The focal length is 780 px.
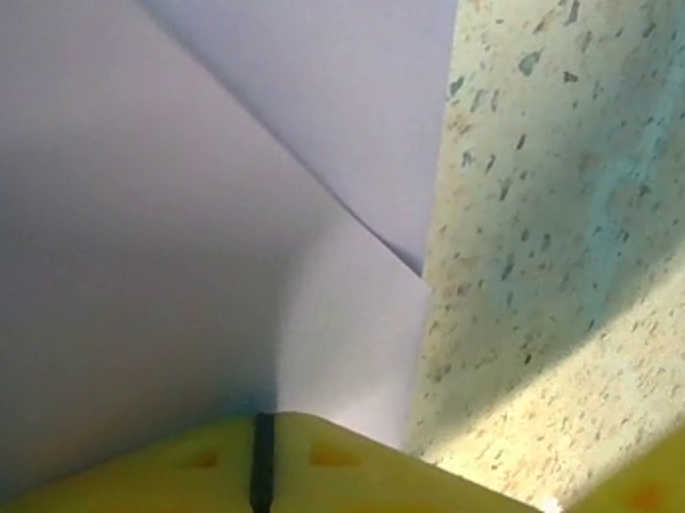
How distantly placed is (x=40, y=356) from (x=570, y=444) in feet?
0.47

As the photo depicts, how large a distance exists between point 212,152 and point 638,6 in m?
0.08

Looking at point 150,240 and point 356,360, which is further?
point 356,360

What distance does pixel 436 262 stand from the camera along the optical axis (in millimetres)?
107

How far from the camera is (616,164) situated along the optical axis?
13.5 centimetres

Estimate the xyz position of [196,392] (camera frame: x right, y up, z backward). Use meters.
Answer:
(-0.015, -0.014, -0.083)

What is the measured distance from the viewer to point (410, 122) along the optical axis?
88mm

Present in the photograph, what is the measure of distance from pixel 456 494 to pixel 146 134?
0.139 ft

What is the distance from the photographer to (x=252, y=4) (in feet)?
0.21

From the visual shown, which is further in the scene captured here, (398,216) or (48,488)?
(398,216)

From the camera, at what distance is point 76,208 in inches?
2.44

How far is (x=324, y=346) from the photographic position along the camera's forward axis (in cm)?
9.6

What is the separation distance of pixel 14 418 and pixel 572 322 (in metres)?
0.11

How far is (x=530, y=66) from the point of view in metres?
0.10

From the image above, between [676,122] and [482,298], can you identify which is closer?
[482,298]

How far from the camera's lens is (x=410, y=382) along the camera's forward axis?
11.5 cm

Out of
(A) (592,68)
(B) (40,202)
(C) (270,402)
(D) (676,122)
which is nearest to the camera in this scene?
(B) (40,202)

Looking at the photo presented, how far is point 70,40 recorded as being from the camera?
0.05 meters

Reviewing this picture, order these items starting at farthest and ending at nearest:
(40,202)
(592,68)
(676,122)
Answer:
1. (676,122)
2. (592,68)
3. (40,202)

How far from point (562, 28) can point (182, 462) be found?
0.237ft

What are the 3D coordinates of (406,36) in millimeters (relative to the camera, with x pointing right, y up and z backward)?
(7, 23, -81)

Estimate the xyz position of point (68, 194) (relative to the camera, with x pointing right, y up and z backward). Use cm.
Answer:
(-2.2, 0.5, -6.1)

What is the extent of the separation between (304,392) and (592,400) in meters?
0.10
